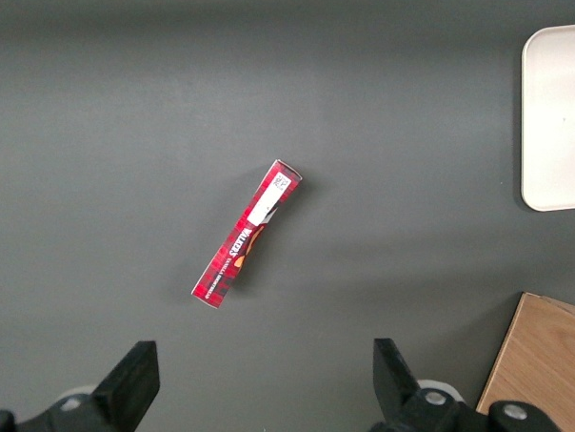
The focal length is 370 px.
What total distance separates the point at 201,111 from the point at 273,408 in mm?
486

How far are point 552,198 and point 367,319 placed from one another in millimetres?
338

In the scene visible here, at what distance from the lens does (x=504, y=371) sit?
22.10 inches

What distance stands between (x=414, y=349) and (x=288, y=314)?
0.217 meters

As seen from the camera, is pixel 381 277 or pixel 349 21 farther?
pixel 381 277

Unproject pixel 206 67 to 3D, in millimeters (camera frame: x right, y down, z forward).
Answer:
(-116, -212, 530)

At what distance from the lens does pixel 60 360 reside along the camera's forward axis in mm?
588

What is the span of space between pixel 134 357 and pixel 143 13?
53.7cm

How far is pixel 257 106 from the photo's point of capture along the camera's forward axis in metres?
0.537

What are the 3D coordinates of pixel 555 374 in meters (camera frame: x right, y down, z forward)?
(0.353, 0.208, 0.477)

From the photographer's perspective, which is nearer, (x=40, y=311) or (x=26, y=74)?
(x=26, y=74)

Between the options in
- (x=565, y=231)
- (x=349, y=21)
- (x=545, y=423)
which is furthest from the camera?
(x=565, y=231)

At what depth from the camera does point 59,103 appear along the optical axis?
0.536m

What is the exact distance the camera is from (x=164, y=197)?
553mm

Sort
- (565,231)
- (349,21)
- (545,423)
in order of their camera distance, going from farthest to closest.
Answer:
(565,231) → (349,21) → (545,423)

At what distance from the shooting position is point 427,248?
1.859 feet

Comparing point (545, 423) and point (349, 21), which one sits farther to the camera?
point (349, 21)

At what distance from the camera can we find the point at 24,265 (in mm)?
566

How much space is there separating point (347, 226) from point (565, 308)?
32.4cm

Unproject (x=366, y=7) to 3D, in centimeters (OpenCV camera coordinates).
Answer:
(11.0, -29.1, 51.8)

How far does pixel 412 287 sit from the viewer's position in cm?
57.7

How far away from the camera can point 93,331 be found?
582mm

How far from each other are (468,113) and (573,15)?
19.2cm
